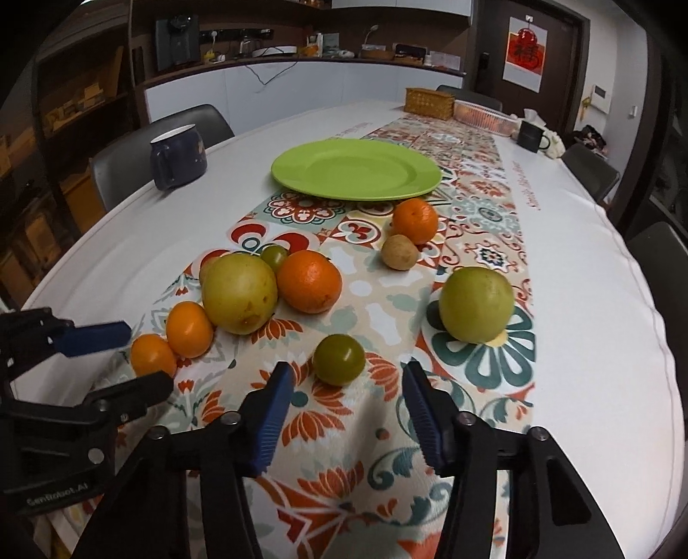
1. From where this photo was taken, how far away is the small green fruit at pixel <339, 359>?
13.1 cm
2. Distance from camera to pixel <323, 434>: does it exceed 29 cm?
no
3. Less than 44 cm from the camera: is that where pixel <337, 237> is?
yes
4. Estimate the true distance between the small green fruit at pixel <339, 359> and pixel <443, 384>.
6.7 cm
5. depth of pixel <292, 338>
16.4 cm
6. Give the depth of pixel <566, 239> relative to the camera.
26.8 cm
